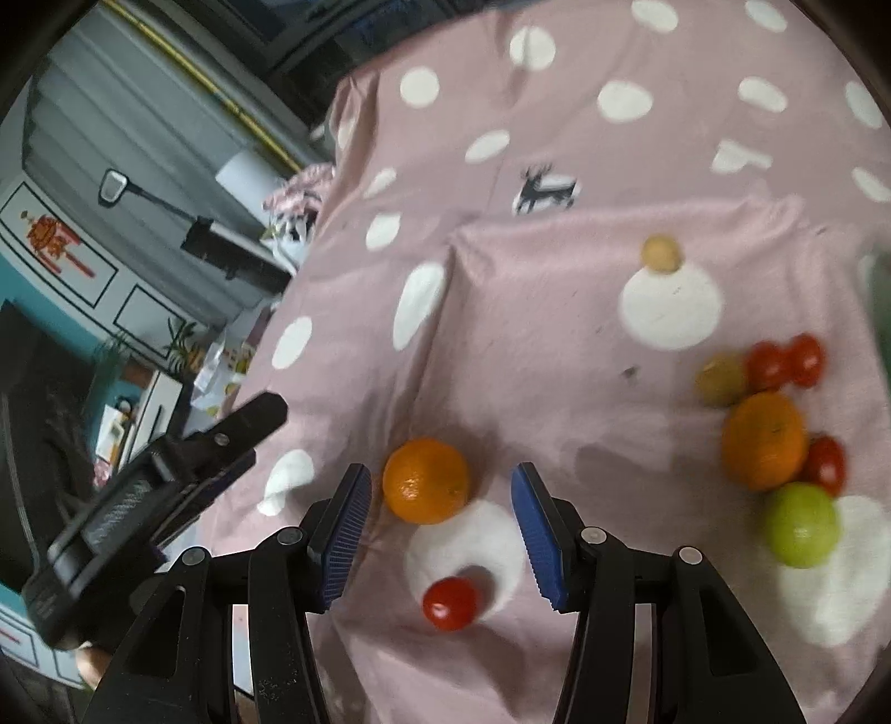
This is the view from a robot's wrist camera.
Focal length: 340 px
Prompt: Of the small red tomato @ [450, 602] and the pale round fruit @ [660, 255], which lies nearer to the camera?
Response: The small red tomato is the nearer one.

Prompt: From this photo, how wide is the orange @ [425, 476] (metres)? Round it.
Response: It measures about 0.04 meters.

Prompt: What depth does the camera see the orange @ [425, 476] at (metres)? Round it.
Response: About 0.16 meters.

